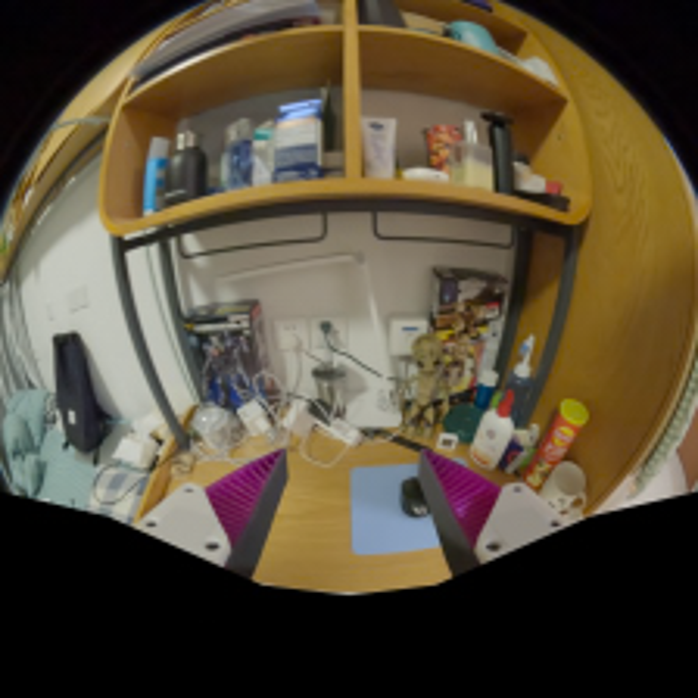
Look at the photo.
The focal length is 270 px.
Q1. For this image, determine the depth of the surface at <204, 369>.
A1. 63.5 cm.

Q2. Tell me the distance from the viewpoint to the surface at <310, 556>.
A2. 37.6 cm.

Q3. Say the depth of the surface at <260, 169>.
A3. 32.3 cm.

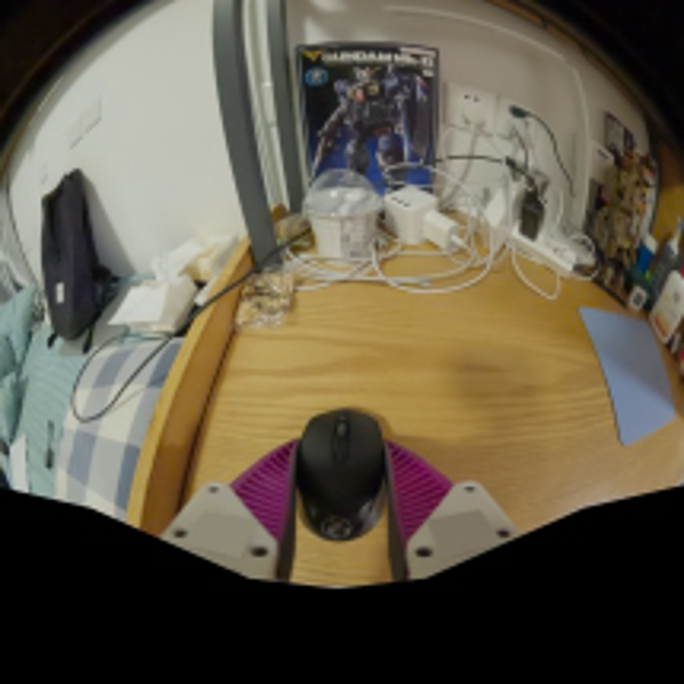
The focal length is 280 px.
Q4. For this image, determine the depth of the surface at <555, 211>.
A4. 39.0 cm.

Q5. Tell me the distance from the viewpoint to the surface at <370, 555>.
A5. 15.5 cm.

Q6. Say the depth of the surface at <405, 112>.
A6. 27.1 cm.

